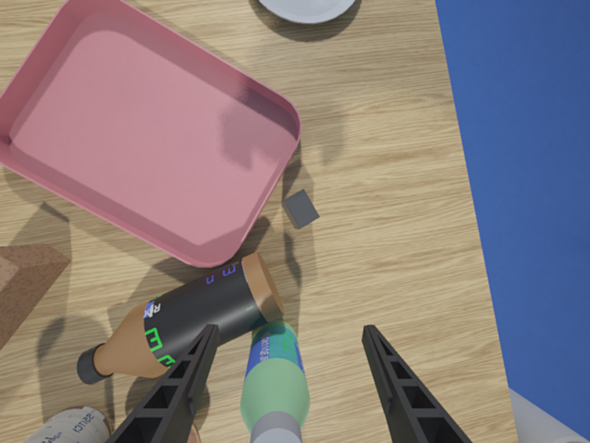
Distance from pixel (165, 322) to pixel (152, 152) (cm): 17.2
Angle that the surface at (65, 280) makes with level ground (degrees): 0
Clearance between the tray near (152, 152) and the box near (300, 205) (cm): 1.6
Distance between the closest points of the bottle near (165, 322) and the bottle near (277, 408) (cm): 1.0
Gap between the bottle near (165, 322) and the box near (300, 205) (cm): 4.5
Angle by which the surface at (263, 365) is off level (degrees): 90
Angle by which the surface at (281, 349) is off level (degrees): 90
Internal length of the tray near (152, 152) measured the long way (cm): 25.9
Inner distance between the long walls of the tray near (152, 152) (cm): 19.2
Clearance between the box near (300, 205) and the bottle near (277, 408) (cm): 10.0
